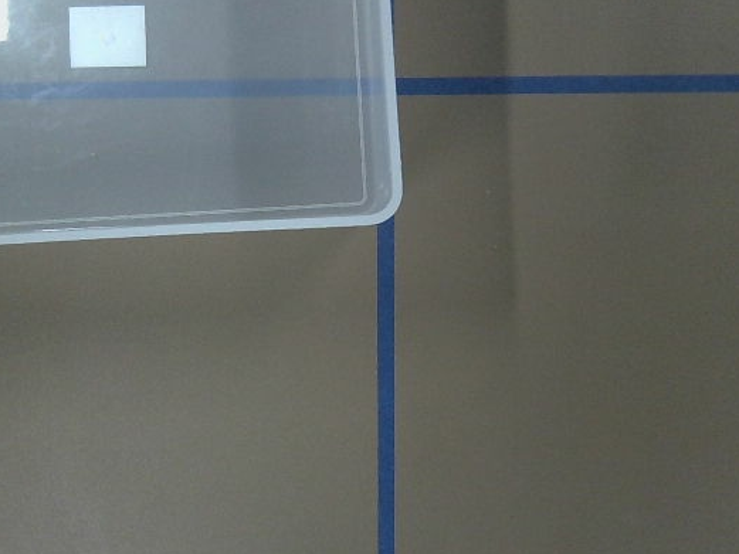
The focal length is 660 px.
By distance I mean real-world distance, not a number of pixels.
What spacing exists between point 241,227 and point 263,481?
0.179 meters

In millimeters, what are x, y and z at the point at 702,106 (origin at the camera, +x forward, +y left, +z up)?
(384, -190, 97)

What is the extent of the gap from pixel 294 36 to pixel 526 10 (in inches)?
5.26

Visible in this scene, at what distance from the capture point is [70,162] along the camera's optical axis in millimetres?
386

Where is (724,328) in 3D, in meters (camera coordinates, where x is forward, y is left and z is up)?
(0.388, -0.205, -0.030)

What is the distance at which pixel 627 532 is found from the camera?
0.392 meters

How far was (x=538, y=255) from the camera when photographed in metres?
0.387

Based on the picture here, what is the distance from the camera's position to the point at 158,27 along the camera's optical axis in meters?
0.384

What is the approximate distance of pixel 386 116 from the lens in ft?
0.968

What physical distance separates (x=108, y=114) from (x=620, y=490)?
375 millimetres

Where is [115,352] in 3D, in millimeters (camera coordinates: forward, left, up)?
(390, 152, -45)

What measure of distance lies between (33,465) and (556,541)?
319mm

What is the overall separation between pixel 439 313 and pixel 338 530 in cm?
14.4

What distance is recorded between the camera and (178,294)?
38.9cm

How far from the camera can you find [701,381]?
0.389 metres

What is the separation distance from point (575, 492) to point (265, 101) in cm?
29.3

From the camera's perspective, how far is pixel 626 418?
390 millimetres

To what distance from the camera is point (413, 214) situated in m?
0.387
